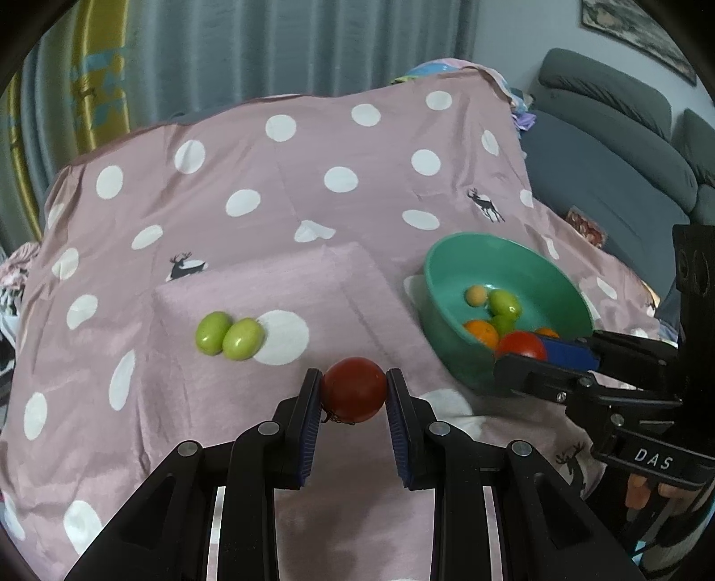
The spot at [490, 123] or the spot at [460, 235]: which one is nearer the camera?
The spot at [460, 235].
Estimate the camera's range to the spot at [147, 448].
161mm.
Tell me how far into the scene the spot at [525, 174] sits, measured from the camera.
578mm.
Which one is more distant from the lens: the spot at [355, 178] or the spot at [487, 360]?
The spot at [355, 178].
